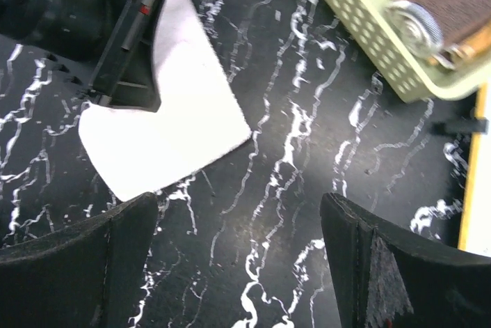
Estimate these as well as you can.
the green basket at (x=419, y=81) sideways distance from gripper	right by 0.14 metres
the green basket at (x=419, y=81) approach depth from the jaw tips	0.12 metres
